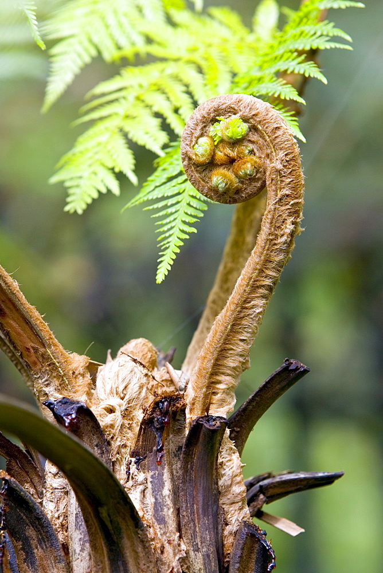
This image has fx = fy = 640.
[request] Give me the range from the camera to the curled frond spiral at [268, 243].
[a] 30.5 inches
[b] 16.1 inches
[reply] b
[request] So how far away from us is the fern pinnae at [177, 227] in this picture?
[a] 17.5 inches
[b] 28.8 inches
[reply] a
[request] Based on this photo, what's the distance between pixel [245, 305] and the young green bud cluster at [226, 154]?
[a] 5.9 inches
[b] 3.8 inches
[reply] b
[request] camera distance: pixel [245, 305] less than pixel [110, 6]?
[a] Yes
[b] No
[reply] a
